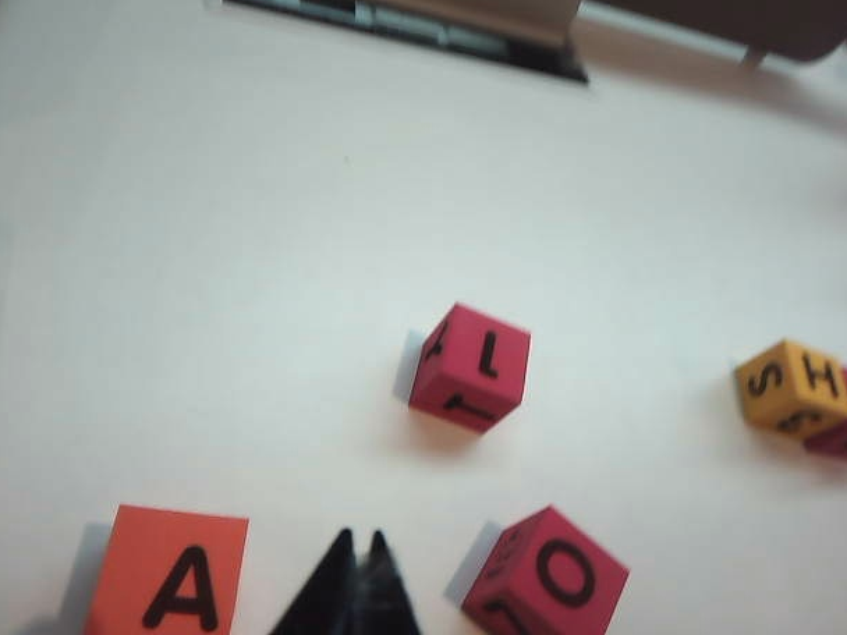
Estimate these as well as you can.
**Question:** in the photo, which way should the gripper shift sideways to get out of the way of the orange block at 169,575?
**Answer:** right

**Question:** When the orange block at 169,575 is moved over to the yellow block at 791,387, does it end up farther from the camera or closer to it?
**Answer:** farther

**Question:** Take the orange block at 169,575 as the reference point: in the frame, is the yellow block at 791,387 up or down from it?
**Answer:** up

